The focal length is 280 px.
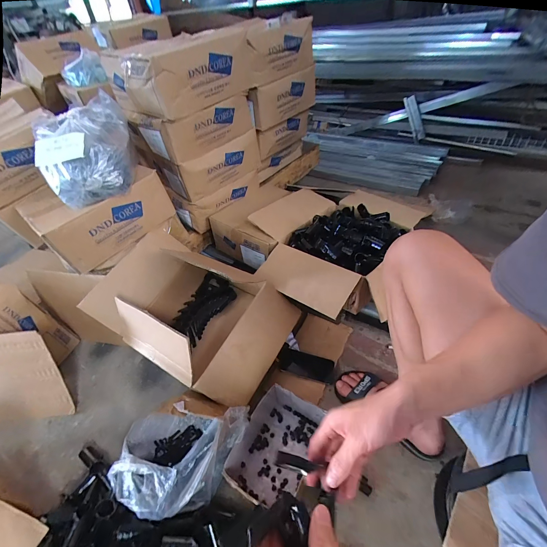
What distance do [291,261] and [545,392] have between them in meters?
0.542

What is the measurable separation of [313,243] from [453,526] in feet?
2.034

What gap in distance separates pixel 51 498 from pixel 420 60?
9.459ft

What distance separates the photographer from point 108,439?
0.698 m

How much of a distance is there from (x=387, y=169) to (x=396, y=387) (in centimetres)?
149.7

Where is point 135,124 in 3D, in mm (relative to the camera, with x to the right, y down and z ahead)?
(-413, -448, 835)

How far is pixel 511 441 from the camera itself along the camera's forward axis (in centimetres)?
38.7

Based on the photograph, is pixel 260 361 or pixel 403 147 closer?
pixel 260 361

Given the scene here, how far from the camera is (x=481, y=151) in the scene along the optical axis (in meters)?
1.546

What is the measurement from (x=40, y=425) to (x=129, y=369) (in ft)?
0.782

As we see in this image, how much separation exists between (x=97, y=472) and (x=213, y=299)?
1.623 feet

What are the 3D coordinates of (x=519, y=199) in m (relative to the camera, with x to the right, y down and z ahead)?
(1.109, -0.336, 1.256)

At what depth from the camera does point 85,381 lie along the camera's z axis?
2.692 feet

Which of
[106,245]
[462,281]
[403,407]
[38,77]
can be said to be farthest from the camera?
[38,77]

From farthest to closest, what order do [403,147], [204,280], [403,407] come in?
1. [403,147]
2. [204,280]
3. [403,407]

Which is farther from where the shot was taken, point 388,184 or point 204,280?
point 388,184

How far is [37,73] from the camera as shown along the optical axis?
1221 mm

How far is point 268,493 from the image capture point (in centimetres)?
58.1

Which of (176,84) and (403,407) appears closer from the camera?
(403,407)

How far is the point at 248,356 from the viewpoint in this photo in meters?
0.673

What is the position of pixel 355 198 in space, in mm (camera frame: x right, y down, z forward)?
(302, -277, 1029)

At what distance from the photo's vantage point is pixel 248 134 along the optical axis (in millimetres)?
973

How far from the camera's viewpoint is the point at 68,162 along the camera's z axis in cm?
64.7
